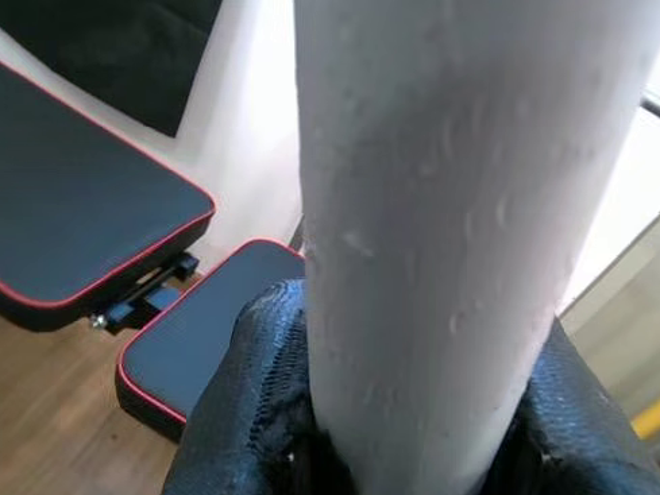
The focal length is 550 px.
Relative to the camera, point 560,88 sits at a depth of 1.8 inches.
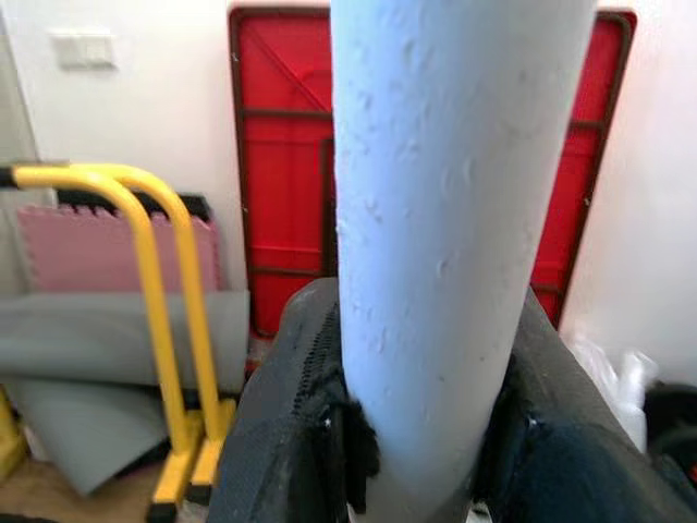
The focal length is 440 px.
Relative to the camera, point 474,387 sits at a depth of 2.3 inches.
